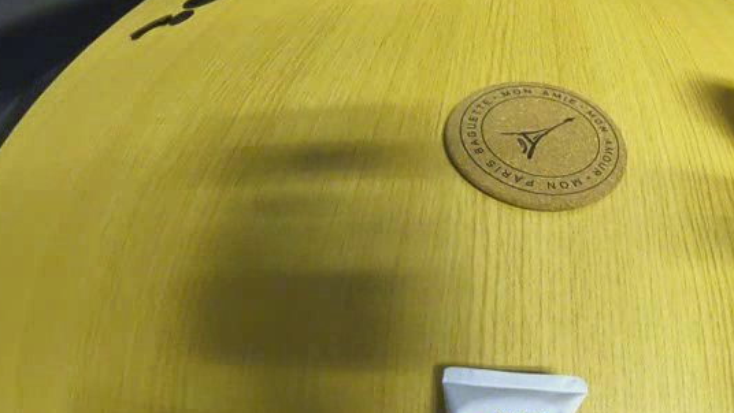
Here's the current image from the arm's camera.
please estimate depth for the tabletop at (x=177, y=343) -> 16.8 cm
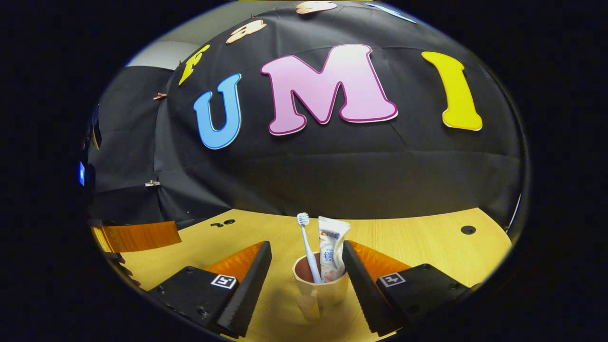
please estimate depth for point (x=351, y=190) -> 42.6 cm
